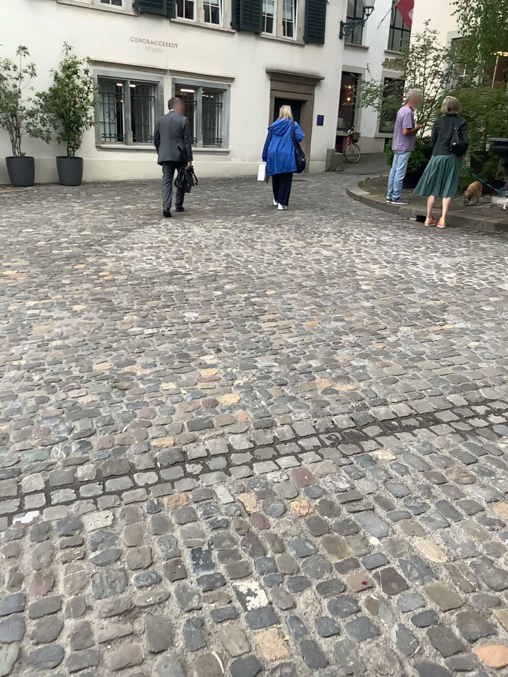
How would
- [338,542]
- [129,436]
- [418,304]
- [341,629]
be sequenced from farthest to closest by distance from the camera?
[418,304]
[129,436]
[338,542]
[341,629]

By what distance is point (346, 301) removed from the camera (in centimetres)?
448

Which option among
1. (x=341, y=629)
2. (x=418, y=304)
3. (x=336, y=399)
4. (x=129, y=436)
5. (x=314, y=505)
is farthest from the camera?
(x=418, y=304)

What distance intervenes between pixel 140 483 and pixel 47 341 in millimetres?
1737

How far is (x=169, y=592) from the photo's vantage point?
1.73 metres

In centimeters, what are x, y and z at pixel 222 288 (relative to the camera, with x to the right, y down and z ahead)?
(-26, -36, 480)

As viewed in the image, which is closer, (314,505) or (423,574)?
(423,574)

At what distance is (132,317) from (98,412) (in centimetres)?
140

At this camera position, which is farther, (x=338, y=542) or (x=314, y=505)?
(x=314, y=505)

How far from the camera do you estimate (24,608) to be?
1664 millimetres

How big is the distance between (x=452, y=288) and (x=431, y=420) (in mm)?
2378

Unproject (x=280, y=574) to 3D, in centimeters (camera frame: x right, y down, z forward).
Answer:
(9, 77, 180)

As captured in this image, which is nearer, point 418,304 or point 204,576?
point 204,576

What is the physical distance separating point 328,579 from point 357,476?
605 mm

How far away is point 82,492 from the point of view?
7.27 feet

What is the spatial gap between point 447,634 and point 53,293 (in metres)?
3.88

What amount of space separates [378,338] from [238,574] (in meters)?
2.25

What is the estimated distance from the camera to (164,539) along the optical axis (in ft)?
6.42

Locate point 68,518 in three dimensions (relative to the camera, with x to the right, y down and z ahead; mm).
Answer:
(-673, 684, 2066)

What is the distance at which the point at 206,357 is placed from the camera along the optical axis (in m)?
3.43

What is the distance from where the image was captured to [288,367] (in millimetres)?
3307

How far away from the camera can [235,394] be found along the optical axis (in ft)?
9.80

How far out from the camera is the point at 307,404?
114 inches
